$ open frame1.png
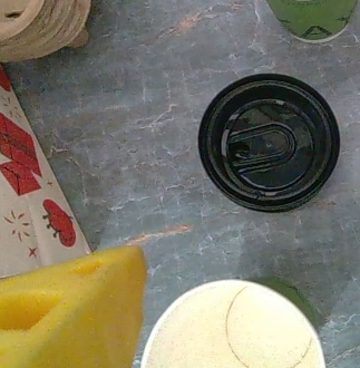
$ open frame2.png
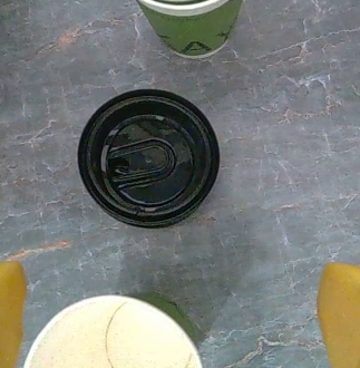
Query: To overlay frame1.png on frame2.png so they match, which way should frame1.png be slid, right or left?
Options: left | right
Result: left
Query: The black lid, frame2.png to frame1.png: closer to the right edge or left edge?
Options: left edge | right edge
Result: right edge
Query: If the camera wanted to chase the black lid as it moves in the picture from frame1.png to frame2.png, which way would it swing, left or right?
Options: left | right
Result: left
